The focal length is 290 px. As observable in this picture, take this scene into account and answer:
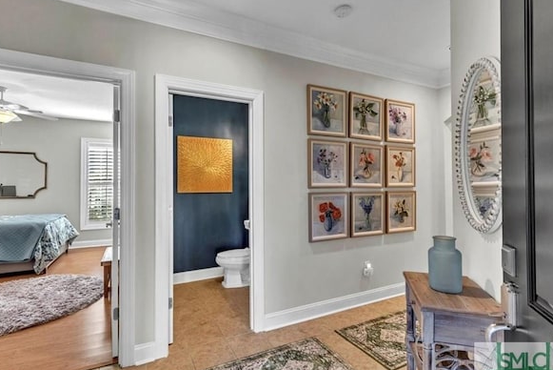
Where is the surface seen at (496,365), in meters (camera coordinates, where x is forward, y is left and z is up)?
(0.83, -0.60, -0.50)

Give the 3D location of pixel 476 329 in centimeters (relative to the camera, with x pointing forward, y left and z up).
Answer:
(131, -87, -63)

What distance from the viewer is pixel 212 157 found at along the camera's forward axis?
3.99 meters

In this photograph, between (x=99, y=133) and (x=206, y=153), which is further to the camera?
(x=99, y=133)

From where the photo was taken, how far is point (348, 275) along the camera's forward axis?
10.0 ft

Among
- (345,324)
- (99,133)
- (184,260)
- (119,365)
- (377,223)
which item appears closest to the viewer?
(119,365)

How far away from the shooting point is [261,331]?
2.54 metres

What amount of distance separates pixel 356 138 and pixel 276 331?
6.59 ft

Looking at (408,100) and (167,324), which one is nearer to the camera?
(167,324)

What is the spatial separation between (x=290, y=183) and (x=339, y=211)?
62 cm

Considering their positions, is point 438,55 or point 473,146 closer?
point 473,146

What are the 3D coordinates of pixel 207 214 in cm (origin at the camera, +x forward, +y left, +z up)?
(406, 97, -41)

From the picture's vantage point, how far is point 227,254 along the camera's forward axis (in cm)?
370

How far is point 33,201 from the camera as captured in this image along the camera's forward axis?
5455 millimetres

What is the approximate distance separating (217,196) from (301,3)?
2.68 meters

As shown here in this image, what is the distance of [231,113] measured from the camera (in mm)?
4127

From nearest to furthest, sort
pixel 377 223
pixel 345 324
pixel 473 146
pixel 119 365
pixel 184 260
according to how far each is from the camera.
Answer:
pixel 473 146 → pixel 119 365 → pixel 345 324 → pixel 377 223 → pixel 184 260

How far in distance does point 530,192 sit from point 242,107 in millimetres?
3826

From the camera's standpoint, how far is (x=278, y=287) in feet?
8.70

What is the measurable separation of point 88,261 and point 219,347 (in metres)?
3.79

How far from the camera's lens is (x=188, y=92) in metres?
2.26

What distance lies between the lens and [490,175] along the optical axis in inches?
57.8

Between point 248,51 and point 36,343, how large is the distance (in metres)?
3.00
